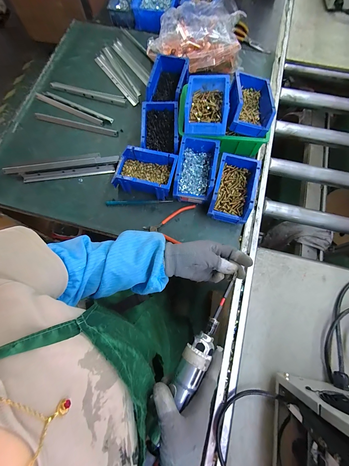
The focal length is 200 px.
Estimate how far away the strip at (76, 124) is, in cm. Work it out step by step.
Edges: (35, 116), (118, 134)
Physical size ≈ 26.8 cm
Size in pixels = sqrt((118 - 35)^2 + (134 - 116)^2) = 85 px
Depth = focal length * physical size / size in pixels = 200 * 26.8 / 85 = 63.1 cm
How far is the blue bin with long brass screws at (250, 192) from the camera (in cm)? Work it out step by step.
Edges: (243, 156), (227, 222)
Physical size ≈ 17.9 cm
Size in pixels = sqrt((243 - 227)^2 + (222 - 156)^2) = 68 px
Depth = focal length * physical size / size in pixels = 200 * 17.9 / 68 = 52.6 cm
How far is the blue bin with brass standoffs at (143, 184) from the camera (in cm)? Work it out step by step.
Edges: (117, 165), (172, 179)
Physical size ≈ 15.5 cm
Size in pixels = sqrt((172 - 117)^2 + (179 - 165)^2) = 57 px
Depth = focal length * physical size / size in pixels = 200 * 15.5 / 57 = 54.4 cm
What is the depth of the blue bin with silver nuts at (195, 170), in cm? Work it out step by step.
Edges: (201, 138), (191, 202)
Physical size ≈ 17.4 cm
Size in pixels = sqrt((201 - 191)^2 + (202 - 138)^2) = 65 px
Depth = focal length * physical size / size in pixels = 200 * 17.4 / 65 = 53.5 cm
